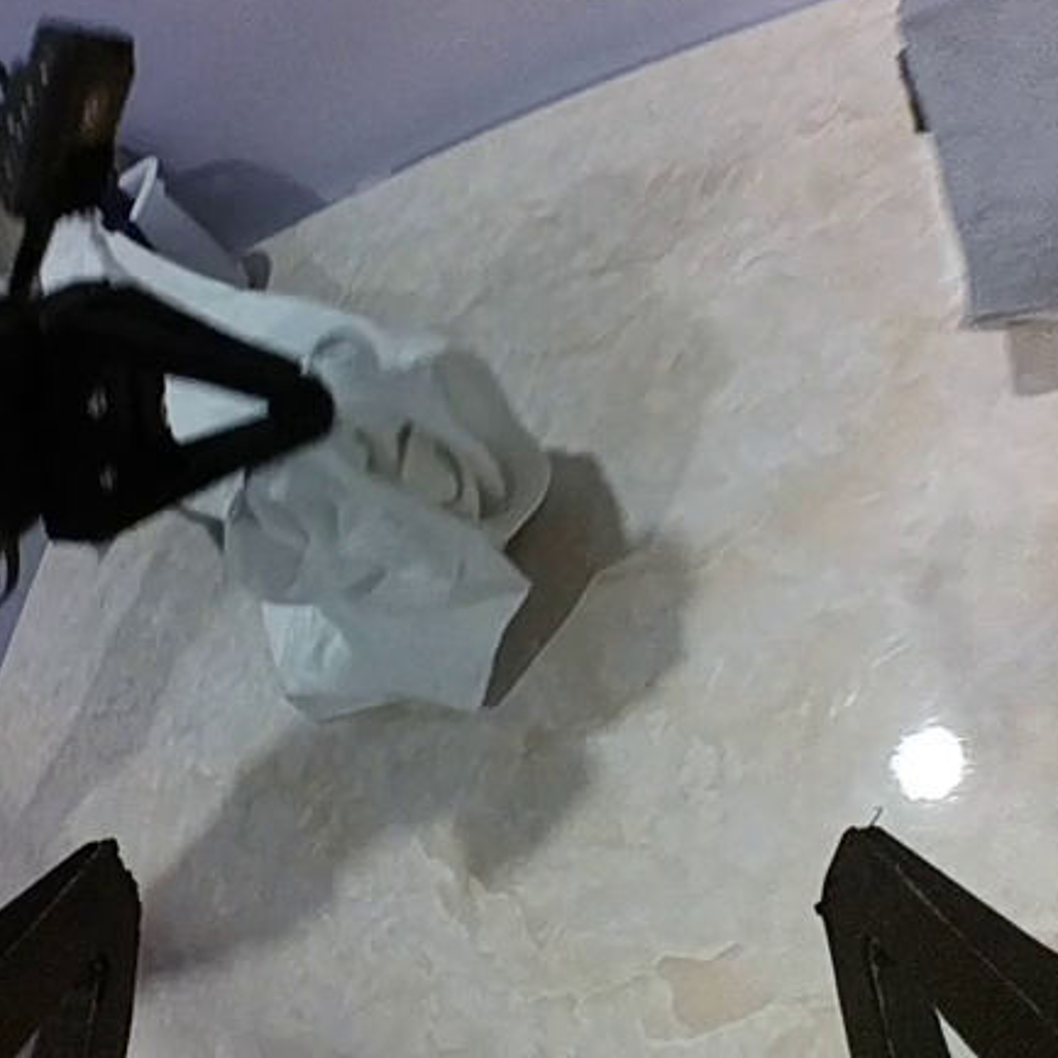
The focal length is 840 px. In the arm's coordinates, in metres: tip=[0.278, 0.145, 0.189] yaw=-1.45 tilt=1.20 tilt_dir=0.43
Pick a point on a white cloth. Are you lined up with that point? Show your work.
White cloth: pixel (367, 538)
Going straight down, the gripper lands at: (861, 928)
Offset right in the image ≈ -0.097 m
Offset up in the image ≈ 0.129 m
Image right, in the arm's axes = (cos(yaw), sin(yaw)) = (cos(-1.45), sin(-1.45)) = (0.121, -0.993)
Image up, in the arm's axes = (-sin(yaw), cos(yaw)) = (0.993, 0.121)
Move = offset right × image right + offset up × image up = -0.097 × (0.121, -0.993) + 0.129 × (0.993, 0.121) = (0.116, 0.112) m
New position = tip + move = (0.278, 0.145) + (0.116, 0.112) = (0.394, 0.257) m
Length of the move = √(0.116² + 0.112²) = 0.161 m
Lined up (within 0.02 m)? 0.161 ≥ 0.02, so no
